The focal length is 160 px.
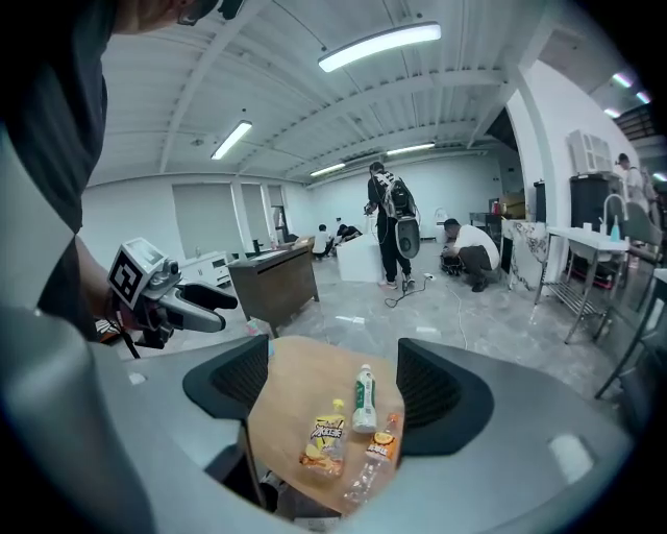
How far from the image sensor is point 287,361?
1.953ft

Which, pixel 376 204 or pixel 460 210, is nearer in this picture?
pixel 376 204

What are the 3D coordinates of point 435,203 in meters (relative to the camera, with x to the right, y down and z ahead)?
(3.268, -1.810, 4.182)

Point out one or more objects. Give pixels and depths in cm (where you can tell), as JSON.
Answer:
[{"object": "plastic bottle", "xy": [325, 443]}, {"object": "green-label bottle", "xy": [364, 399], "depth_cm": 34.5}]

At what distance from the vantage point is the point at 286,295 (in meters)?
1.508

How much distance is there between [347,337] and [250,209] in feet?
14.814

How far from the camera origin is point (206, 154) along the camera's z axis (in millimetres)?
2387

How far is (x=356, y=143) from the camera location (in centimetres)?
348.8

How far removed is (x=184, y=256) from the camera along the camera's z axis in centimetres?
277.7

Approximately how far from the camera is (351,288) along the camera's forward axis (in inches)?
89.38

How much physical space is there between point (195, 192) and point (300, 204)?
11.400 ft

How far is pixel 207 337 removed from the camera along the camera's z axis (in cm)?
146.1

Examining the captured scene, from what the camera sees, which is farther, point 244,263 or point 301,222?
point 301,222

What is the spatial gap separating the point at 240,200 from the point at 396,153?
4834mm

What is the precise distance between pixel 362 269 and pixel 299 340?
1.792 m

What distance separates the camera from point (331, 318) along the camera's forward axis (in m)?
1.609

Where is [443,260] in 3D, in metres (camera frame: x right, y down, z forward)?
(1.937, -0.035, 2.339)
